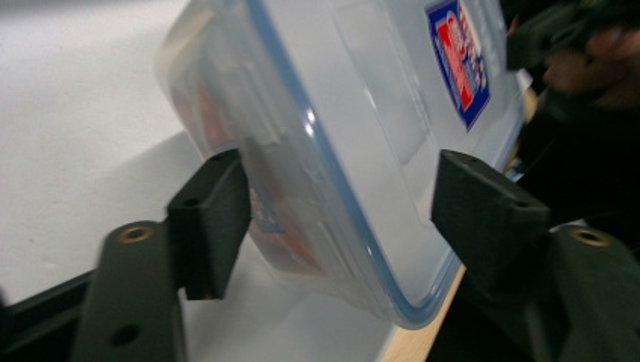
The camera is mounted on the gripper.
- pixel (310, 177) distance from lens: 8.7 cm
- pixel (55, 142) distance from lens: 12.9 cm
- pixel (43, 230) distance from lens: 11.5 cm
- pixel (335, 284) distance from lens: 10.8 cm
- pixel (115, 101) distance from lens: 14.9 cm
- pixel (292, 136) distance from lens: 8.4 cm
